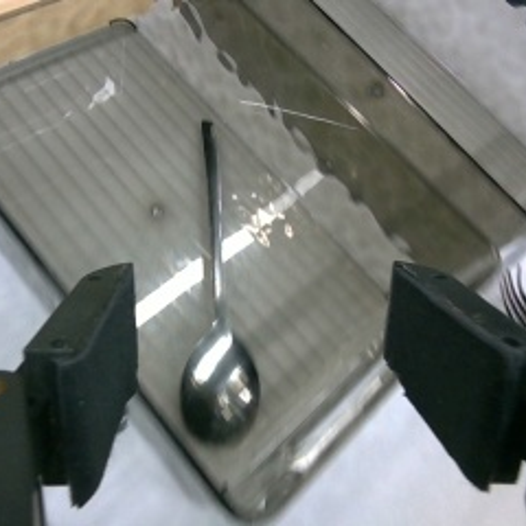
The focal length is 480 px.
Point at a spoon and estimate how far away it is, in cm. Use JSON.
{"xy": [220, 389], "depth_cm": 22.4}
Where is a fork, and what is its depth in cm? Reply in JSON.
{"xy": [518, 303], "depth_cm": 28.5}
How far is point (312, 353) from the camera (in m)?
0.244
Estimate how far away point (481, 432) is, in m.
0.073
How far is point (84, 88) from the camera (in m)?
0.283
